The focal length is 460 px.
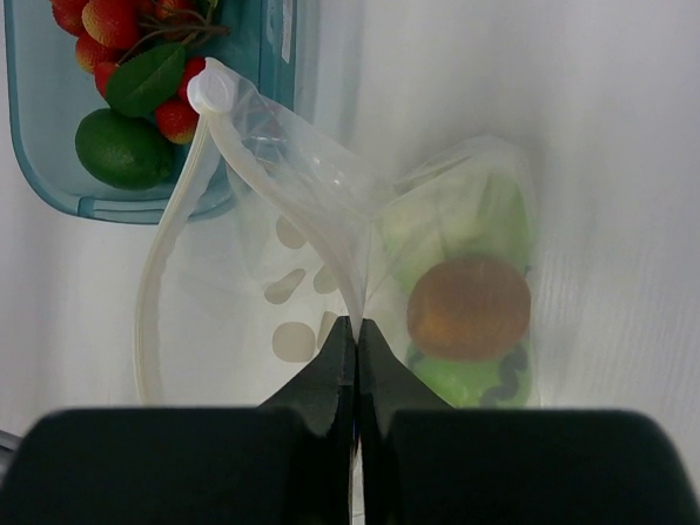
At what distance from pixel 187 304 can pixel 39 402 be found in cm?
24.8

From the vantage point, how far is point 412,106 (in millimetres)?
359

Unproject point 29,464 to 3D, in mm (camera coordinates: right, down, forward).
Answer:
(-22, 14, 31)

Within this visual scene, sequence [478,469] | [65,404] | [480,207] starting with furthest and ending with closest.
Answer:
[65,404]
[480,207]
[478,469]

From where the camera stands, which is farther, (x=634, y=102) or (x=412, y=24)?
(x=412, y=24)

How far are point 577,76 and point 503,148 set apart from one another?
0.225 ft

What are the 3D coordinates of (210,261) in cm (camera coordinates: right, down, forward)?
(-12.3, -0.1, 41.0)

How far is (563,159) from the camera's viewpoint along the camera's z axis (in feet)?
1.06

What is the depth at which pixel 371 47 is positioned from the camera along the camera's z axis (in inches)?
14.47

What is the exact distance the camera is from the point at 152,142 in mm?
397

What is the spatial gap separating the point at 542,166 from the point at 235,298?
0.27 metres

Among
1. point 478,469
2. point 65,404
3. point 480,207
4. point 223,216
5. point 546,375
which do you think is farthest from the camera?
point 65,404

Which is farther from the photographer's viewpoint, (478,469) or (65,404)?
(65,404)

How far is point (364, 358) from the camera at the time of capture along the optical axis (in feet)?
0.34

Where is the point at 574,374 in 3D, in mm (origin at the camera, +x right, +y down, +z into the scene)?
(163, 81, 326)

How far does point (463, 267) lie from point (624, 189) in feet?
0.43

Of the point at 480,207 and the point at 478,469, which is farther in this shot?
the point at 480,207

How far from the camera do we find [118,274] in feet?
1.53

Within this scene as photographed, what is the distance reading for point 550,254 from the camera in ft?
1.08

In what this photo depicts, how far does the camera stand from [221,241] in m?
0.41

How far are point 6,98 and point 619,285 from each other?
627mm

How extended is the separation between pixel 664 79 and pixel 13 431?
28.10 inches

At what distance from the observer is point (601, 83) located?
1.028ft
